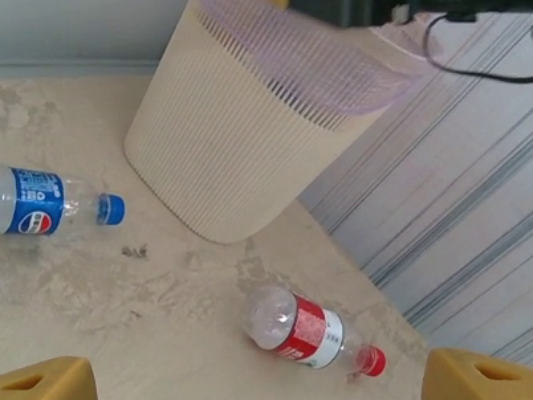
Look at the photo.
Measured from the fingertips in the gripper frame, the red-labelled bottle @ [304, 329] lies 0.048 metres right, 0.266 metres down and 0.314 metres forward.
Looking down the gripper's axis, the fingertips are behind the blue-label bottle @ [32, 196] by 0.314 metres.
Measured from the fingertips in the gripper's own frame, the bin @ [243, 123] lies 0.011 metres left, 0.090 metres down and 0.396 metres forward.
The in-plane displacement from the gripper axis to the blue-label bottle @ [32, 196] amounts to 0.186 metres left and 0.126 metres down.
